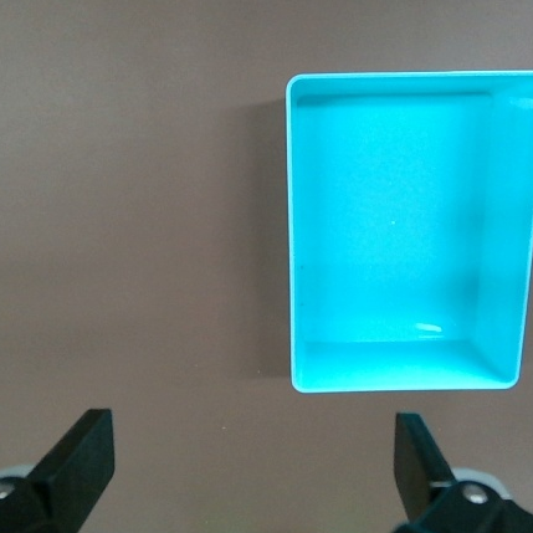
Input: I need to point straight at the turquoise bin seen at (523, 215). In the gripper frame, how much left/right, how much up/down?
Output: right 24.1cm, up 5.6cm
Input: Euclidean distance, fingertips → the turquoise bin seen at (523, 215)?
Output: 39.4cm
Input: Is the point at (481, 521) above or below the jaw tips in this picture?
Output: below
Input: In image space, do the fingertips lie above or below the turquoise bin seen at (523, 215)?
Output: below
